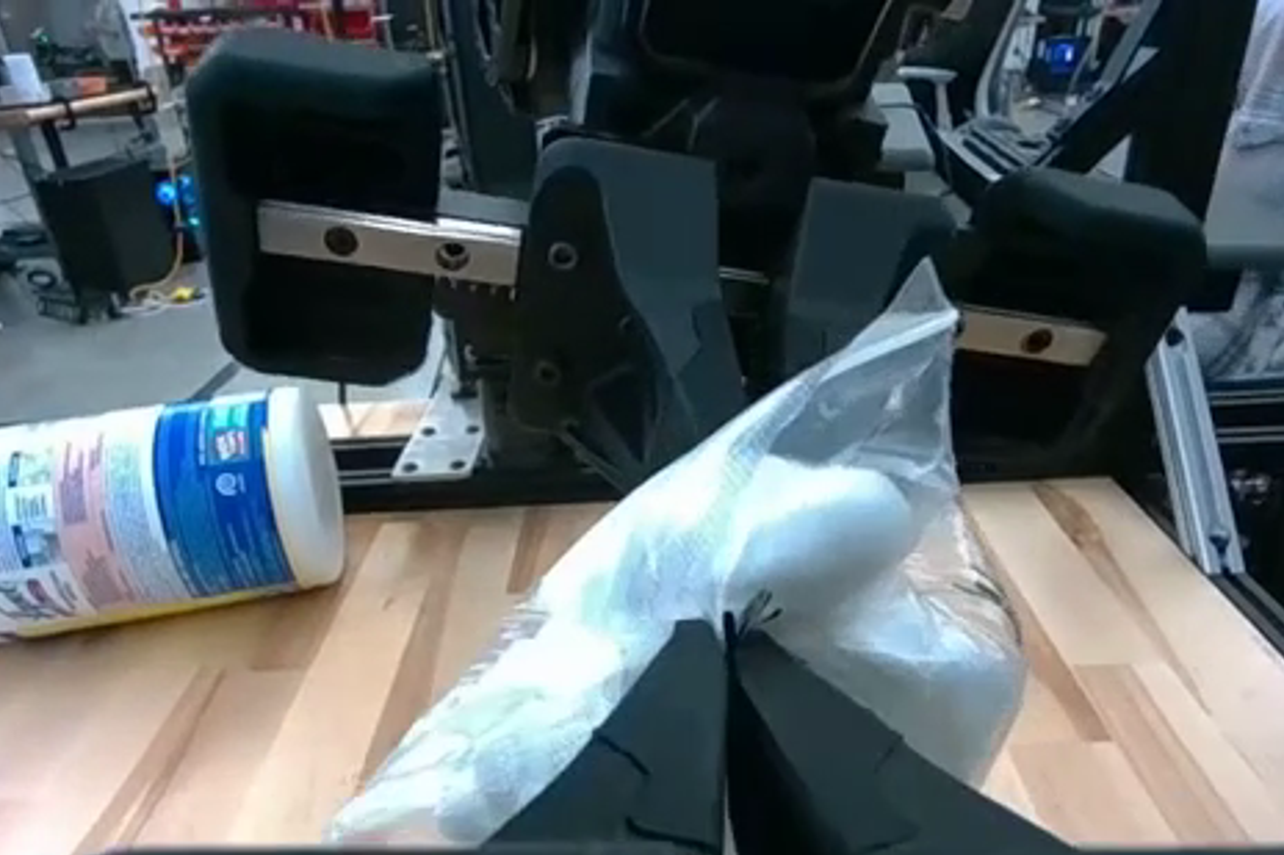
The width of the blue label at pixel [208, 466] is 2.0in.
